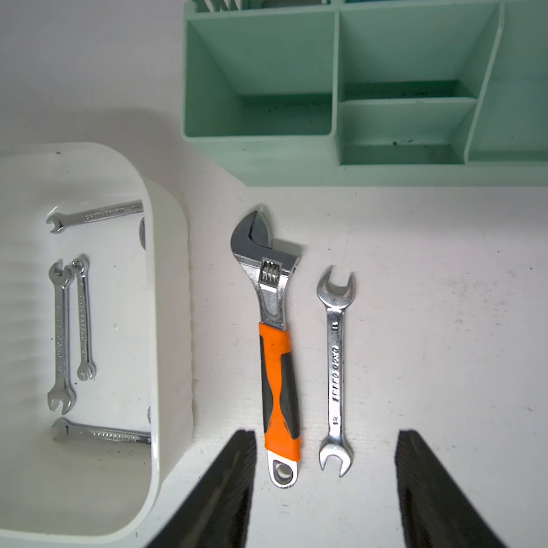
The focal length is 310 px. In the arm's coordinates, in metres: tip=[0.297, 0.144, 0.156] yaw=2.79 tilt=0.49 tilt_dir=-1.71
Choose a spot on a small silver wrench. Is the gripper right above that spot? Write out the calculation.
Small silver wrench: pixel (337, 301)
Going straight down, the gripper lands at: (339, 344)
Offset right in the image ≈ -0.002 m
Offset up in the image ≈ 0.031 m
Image right, in the arm's axes = (cos(yaw), sin(yaw)) = (cos(2.79), sin(2.79)) = (-0.939, 0.344)
Image up, in the arm's axes = (-sin(yaw), cos(yaw)) = (-0.344, -0.939)
Move = offset right · image right + offset up · image up = -0.002 · (-0.939, 0.344) + 0.031 · (-0.344, -0.939) = (-0.009, -0.030) m
New position = tip + move = (0.297, 0.144) + (-0.009, -0.030) = (0.288, 0.114) m
Distance to move = √((-0.009)² + (-0.030)²) = 0.031 m
Lined up (within 0.02 m)? 0.031 ≥ 0.02, so no
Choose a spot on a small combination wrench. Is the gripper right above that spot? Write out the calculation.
Small combination wrench: pixel (63, 396)
Going straight down, the gripper lands at: (339, 344)
Offset right in the image ≈ -0.237 m
Offset up in the image ≈ -0.050 m
Image right, in the arm's axes = (cos(yaw), sin(yaw)) = (cos(2.79), sin(2.79)) = (-0.939, 0.344)
Image up, in the arm's axes = (-sin(yaw), cos(yaw)) = (-0.344, -0.939)
Move = offset right · image right + offset up · image up = -0.237 · (-0.939, 0.344) + (-0.050) · (-0.344, -0.939) = (0.240, -0.035) m
New position = tip + move = (0.297, 0.144) + (0.240, -0.035) = (0.537, 0.109) m
Distance to move = √(0.240² + (-0.035)²) = 0.243 m
Lined up (within 0.02 m)? 0.243 ≥ 0.02, so no
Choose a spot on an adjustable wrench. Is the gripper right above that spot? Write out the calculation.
Adjustable wrench: pixel (270, 265)
Going straight down, the gripper lands at: (339, 344)
Offset right in the image ≈ -0.054 m
Offset up in the image ≈ 0.057 m
Image right, in the arm's axes = (cos(yaw), sin(yaw)) = (cos(2.79), sin(2.79)) = (-0.939, 0.344)
Image up, in the arm's axes = (-sin(yaw), cos(yaw)) = (-0.344, -0.939)
Move = offset right · image right + offset up · image up = -0.054 · (-0.939, 0.344) + 0.057 · (-0.344, -0.939) = (0.031, -0.072) m
New position = tip + move = (0.297, 0.144) + (0.031, -0.072) = (0.328, 0.072) m
Distance to move = √(0.031² + (-0.072)²) = 0.078 m
Lined up (within 0.02 m)? 0.078 ≥ 0.02, so no
